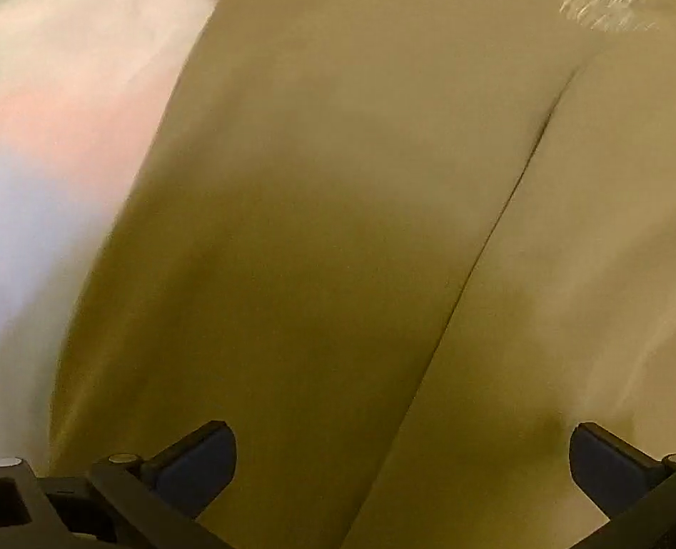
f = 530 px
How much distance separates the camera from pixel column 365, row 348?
approximately 19.1 cm

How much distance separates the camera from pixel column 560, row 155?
approximately 22.0 cm

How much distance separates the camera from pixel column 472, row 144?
approximately 22.7 cm

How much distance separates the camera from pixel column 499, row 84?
approximately 24.1 cm

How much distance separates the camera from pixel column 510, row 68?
approximately 24.5 cm

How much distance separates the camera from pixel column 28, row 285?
approximately 20.4 cm

